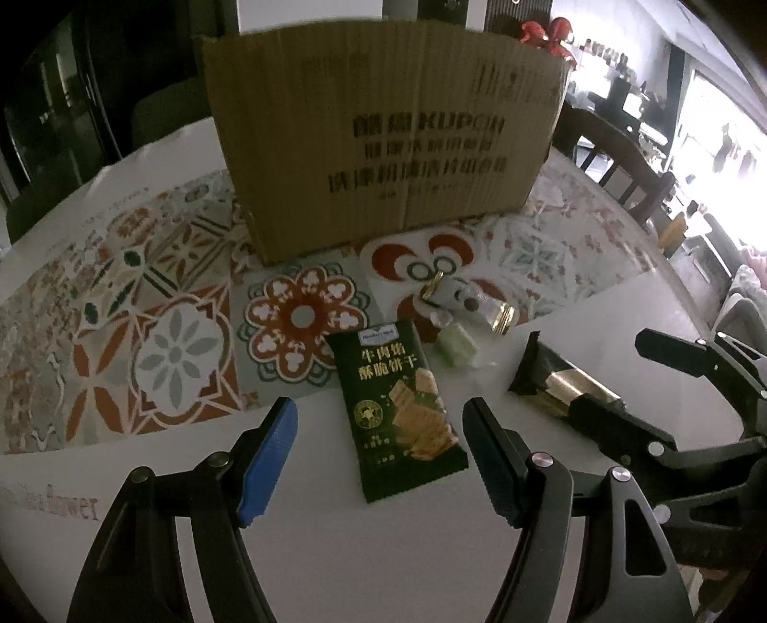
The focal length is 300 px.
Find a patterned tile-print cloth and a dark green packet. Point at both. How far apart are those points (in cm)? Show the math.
Patterned tile-print cloth: pixel (158, 323), depth ≈ 16.8 cm
Dark green packet: pixel (406, 442), depth ≈ 13.0 cm
Gap across the image ≈ 18.1 cm
Depth gap = 16.8 - 13.0 = 3.8 cm
Straight-line distance = √(gap across the image² + depth gap²) = √(18.1² + 3.8²) = 18.5 cm
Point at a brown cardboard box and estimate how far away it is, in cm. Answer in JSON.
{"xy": [355, 131], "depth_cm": 12.9}
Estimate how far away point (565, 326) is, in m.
0.18
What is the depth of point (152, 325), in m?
0.17
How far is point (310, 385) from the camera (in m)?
0.15
